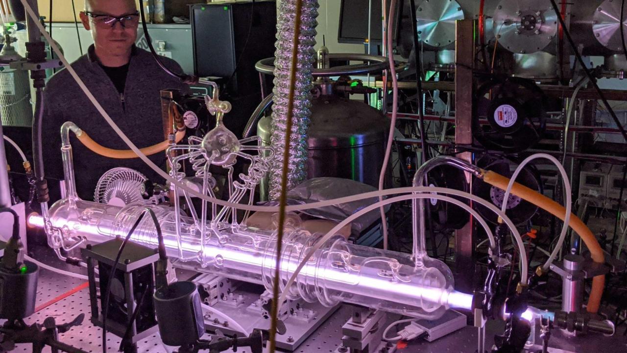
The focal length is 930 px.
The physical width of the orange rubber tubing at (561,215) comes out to two centimetres.
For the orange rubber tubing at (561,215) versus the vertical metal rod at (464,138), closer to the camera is the orange rubber tubing.
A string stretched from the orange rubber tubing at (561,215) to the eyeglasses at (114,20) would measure one hundred fifty-six centimetres.
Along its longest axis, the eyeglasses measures sixteen centimetres.
